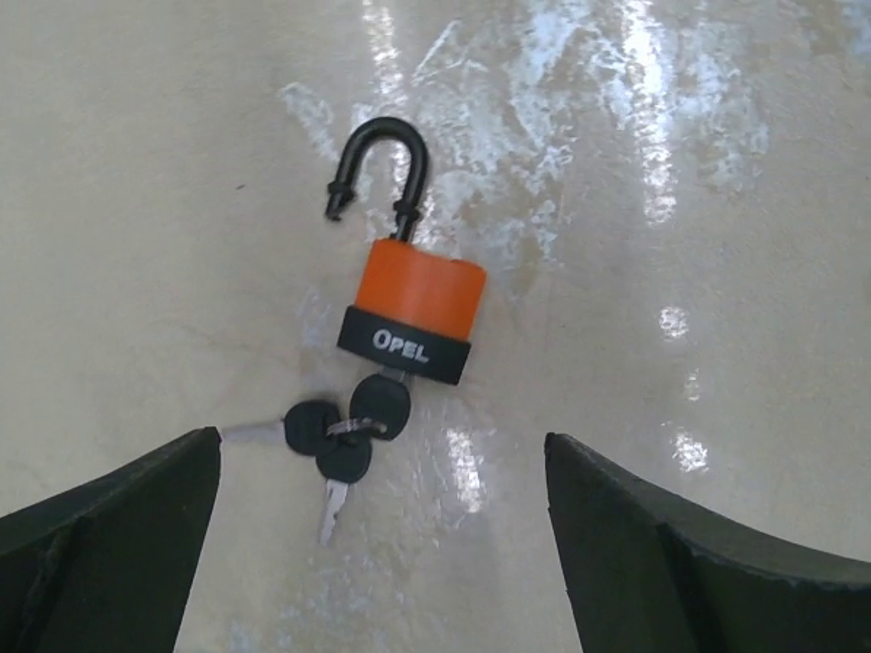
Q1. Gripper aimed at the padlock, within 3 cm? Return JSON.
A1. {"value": true}

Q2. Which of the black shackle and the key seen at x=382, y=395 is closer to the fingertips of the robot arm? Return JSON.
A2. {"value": "key"}

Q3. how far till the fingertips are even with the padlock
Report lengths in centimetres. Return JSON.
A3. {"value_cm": 5.8}

